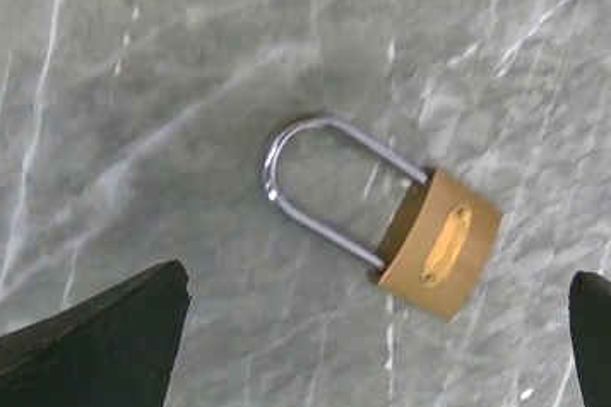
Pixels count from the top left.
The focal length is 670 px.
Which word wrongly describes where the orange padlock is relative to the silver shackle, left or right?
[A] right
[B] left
[B] left

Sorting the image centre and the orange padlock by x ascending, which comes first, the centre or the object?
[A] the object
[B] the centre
[B] the centre

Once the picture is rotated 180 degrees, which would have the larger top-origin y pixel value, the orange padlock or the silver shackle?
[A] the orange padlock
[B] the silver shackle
[B] the silver shackle

